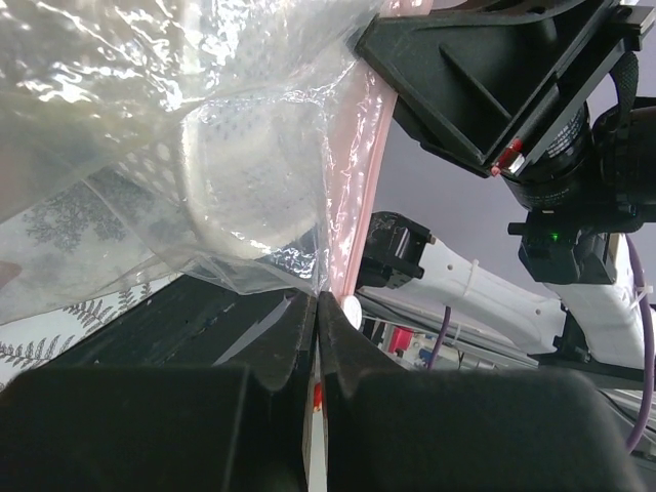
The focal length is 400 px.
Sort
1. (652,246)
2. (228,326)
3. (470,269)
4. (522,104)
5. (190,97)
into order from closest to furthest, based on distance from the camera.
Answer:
1. (190,97)
2. (522,104)
3. (228,326)
4. (470,269)
5. (652,246)

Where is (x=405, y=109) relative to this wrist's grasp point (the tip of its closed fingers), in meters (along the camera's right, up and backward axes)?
(0.042, 0.084, -0.039)

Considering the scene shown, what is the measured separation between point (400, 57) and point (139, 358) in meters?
0.262

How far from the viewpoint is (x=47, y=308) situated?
0.209 metres

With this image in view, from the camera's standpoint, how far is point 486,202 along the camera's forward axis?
0.708 meters

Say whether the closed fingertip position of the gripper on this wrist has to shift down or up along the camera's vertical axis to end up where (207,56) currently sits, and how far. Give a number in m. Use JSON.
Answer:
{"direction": "up", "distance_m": 0.081}

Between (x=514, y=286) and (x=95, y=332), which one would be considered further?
(x=514, y=286)

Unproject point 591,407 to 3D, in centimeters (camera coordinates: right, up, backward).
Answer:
(2.2, -1.3, -3.2)

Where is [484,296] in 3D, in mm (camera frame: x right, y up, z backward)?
(190, -54, -463)

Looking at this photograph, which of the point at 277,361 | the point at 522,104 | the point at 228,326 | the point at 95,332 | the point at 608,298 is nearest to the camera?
the point at 277,361

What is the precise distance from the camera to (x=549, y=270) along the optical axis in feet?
0.988

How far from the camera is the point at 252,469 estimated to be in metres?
0.037

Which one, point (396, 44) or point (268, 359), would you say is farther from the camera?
point (396, 44)

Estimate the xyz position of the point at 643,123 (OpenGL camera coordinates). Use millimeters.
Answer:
(178, 69, -218)

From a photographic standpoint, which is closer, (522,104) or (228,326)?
(522,104)

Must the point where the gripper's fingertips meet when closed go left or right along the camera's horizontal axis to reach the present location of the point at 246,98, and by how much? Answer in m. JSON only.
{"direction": "left", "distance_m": 0.025}

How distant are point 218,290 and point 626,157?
1.035 ft

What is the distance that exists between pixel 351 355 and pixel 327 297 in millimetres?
46

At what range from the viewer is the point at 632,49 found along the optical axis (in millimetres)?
182

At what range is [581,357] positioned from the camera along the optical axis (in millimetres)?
442

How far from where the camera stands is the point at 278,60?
140 millimetres

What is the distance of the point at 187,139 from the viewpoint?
0.467 ft

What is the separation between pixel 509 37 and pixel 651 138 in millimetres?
116

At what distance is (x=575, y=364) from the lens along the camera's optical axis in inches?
17.37

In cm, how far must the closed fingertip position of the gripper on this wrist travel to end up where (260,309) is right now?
33.3

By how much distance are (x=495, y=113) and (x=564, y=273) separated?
17.7cm

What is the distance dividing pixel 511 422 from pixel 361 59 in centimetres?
14.8
